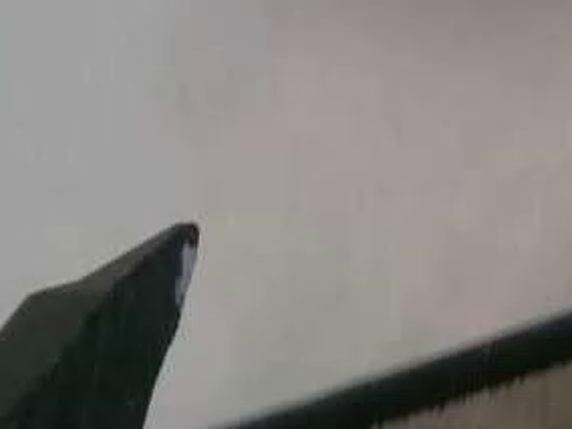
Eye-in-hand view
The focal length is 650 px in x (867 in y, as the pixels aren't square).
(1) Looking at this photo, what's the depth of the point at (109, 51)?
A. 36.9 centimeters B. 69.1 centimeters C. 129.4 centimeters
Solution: A
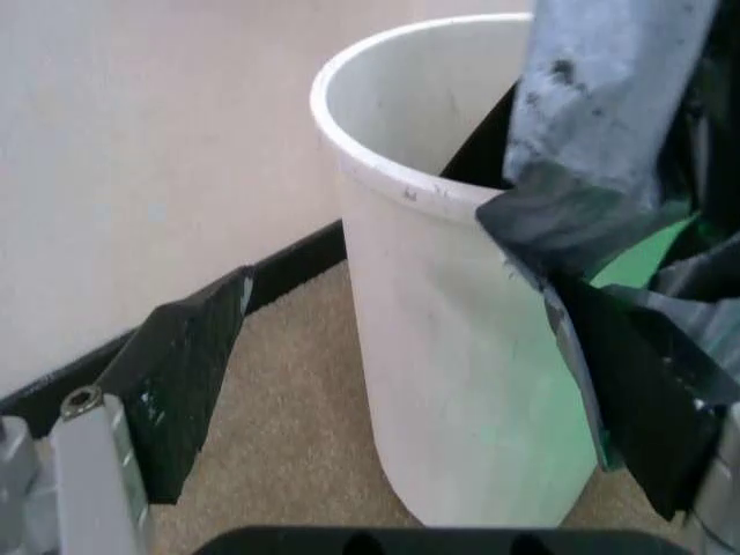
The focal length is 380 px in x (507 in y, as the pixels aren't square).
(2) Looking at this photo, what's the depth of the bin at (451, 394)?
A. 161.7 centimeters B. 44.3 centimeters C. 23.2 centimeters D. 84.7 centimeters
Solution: C
